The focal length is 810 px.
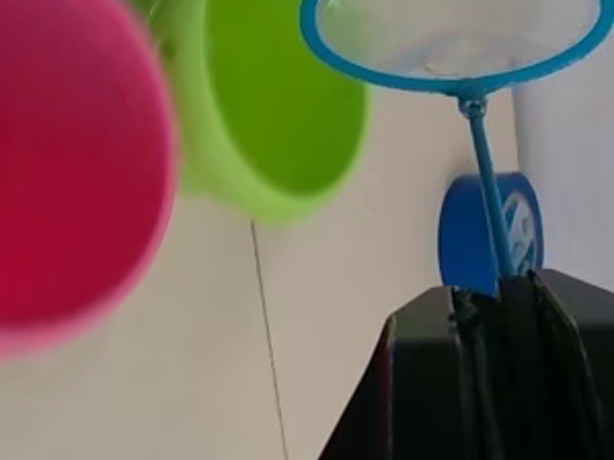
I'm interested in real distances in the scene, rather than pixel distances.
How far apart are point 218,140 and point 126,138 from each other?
0.03 metres

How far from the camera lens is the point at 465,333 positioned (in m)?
0.08

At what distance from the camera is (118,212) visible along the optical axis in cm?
25.5

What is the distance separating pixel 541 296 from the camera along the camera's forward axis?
80 mm

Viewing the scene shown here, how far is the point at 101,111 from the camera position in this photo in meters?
0.26

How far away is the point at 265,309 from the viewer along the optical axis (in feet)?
1.37

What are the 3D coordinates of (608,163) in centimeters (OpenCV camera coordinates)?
(27.9, -6.2, 71.5)

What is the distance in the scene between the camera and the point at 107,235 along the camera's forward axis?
25.4 cm

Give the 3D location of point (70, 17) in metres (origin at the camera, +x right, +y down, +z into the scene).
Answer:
(-0.065, -0.060, 0.241)

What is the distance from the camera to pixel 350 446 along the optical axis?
6.6 cm

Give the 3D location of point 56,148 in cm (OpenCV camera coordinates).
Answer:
(-7.5, -2.5, 26.3)

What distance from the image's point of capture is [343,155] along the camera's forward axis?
1.088 ft

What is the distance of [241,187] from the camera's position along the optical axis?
286mm
